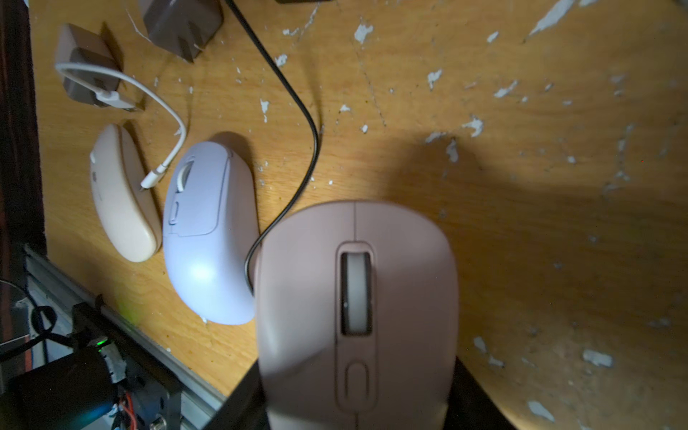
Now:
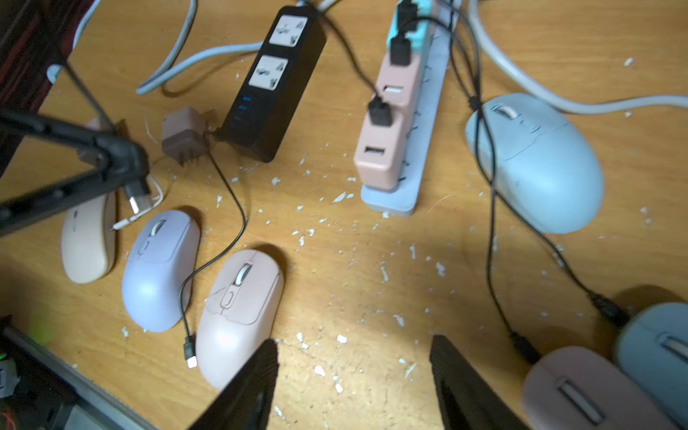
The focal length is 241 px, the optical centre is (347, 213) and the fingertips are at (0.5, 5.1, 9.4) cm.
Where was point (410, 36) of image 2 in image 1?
out of view
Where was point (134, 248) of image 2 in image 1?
[165, 216]
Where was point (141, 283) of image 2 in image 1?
[189, 266]
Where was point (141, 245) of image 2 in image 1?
[171, 210]
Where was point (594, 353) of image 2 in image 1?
out of view
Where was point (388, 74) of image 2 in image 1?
out of view
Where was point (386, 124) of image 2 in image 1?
out of view
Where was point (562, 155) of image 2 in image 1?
out of view
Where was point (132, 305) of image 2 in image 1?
[188, 298]
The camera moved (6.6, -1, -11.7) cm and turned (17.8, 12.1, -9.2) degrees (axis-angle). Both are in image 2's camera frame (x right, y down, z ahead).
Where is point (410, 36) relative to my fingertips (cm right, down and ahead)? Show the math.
Same point in image 1: out of view, so can't triangulate
Depth by eye ≈ 15.9 cm
Right of the camera ≈ 4.1 cm
Down from the camera ≈ -10.9 cm
From the fingertips = (right, down, depth) − fingertips = (4.1, -10.9, 15.9) − (0.5, 5.1, 9.4) = (3.6, -16.0, 6.5) cm
Would the fingertips close on that exact spot? no
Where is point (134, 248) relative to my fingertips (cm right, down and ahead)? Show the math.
Same point in image 1: (165, 216)
Lens distortion: small
With the camera's turn undone = (165, 216) rotated by (-17.8, -12.1, 9.2) degrees = (54, 260)
Parallax in x = 54 − 134 = -80 px
Pixels from centre = 54 − 347 = -293 px
Depth = (focal length × move right − pixels from centre × move ahead) ÷ parallax = (241 × 6.6 − (-293) × (-11.7)) ÷ (-80) = (1590.6 − 3428.1) ÷ (-80) = -1837.5 ÷ (-80) = 23.0 cm
Right of the camera ≈ -20.5 cm
Down from the camera ≈ 3.2 cm
From the fingertips = (right, down, depth) − fingertips = (-20.5, 3.2, 23.0) − (0.5, 5.1, 9.4) = (-21.0, -1.9, 13.6) cm
Would the fingertips close on that exact spot? no
